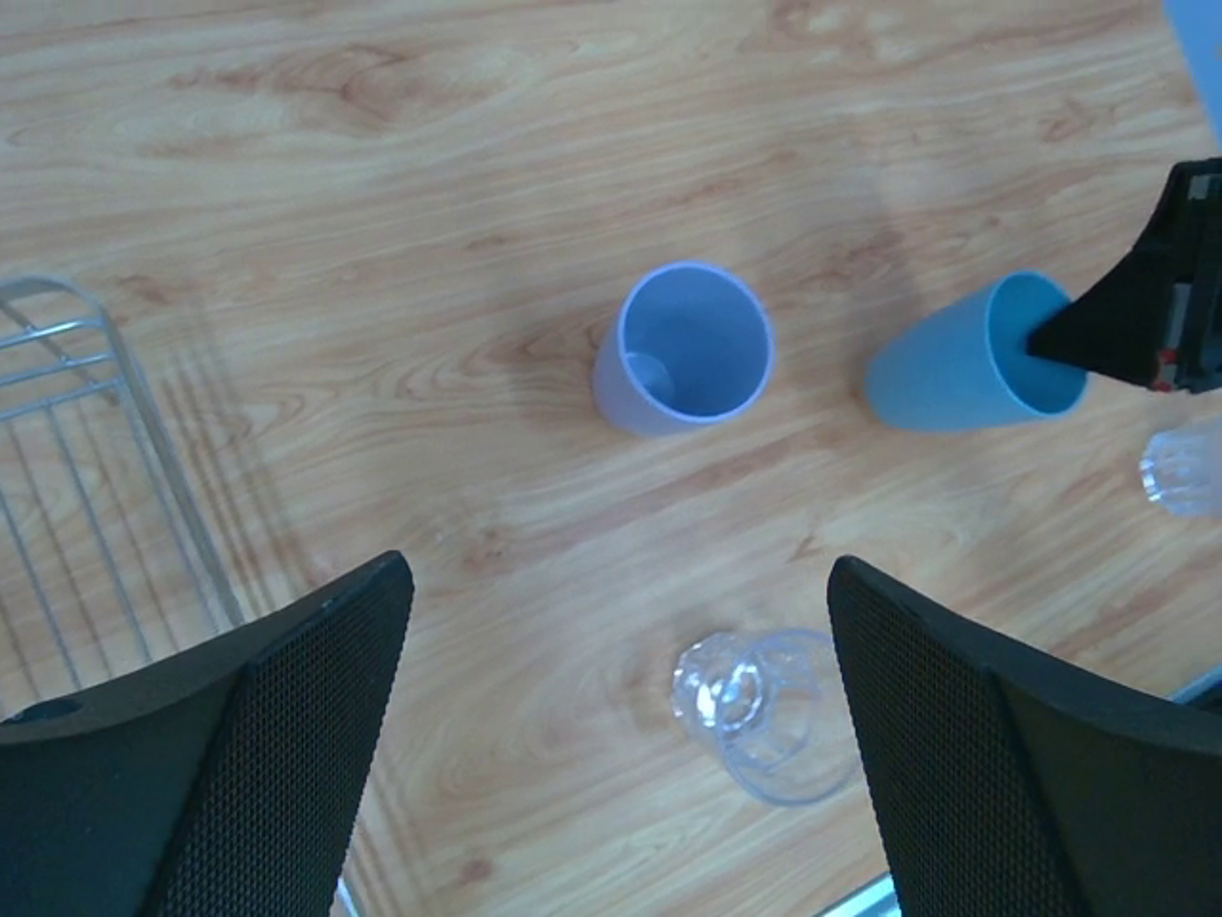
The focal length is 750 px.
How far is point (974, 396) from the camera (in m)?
0.399
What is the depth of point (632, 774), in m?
0.422
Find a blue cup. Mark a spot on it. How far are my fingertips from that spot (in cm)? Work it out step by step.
Where the fingertips would meet: pixel (618, 566), depth ≈ 14.9 cm
Blue cup: pixel (957, 371), depth ≈ 40.1 cm
Ahead = object depth − fingertip depth = 40.1 − 14.9 = 25.2 cm
Right of the fingertips ≈ 18.2 cm
Down from the fingertips ≈ -7.0 cm
Total distance = √(ahead² + right² + down²) = √(25.2² + 18.2² + (-7.0)²) = 31.9 cm
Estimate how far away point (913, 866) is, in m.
0.105
